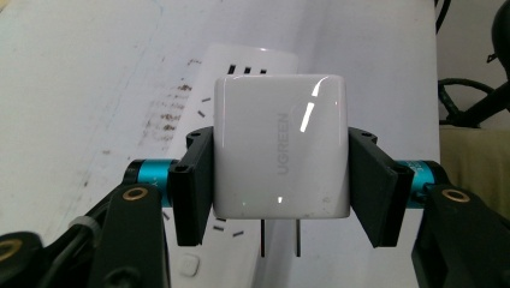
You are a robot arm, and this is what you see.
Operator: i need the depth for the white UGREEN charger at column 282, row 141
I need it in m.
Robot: roughly 0.078m
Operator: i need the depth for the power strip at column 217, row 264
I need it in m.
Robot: roughly 0.171m
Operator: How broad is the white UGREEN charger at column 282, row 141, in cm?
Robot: roughly 4.1cm
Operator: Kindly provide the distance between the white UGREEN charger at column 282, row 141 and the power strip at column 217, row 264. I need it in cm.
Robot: roughly 12.8cm
